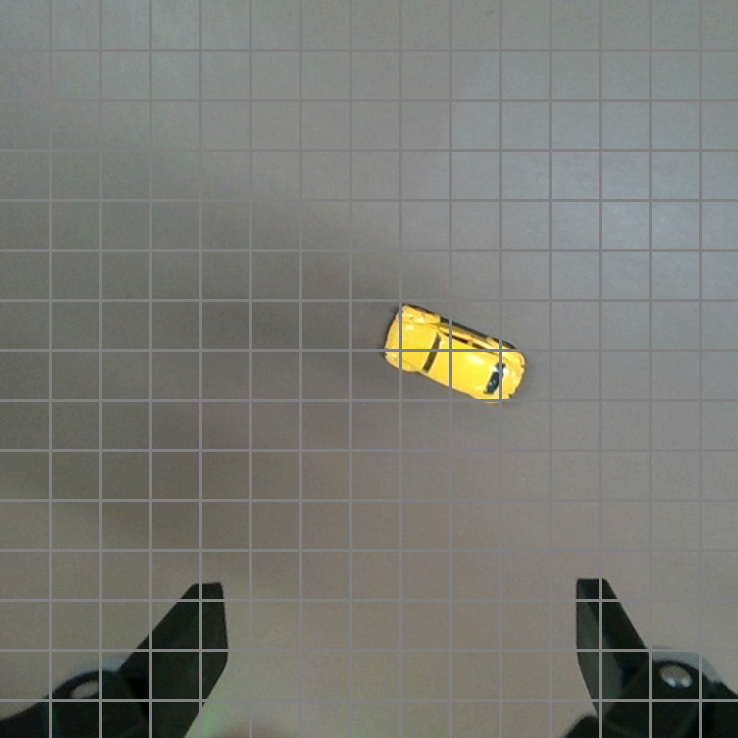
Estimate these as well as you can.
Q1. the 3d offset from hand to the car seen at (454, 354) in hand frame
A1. Right by 0.022 metres / up by 0.041 metres / forward by 0.265 metres

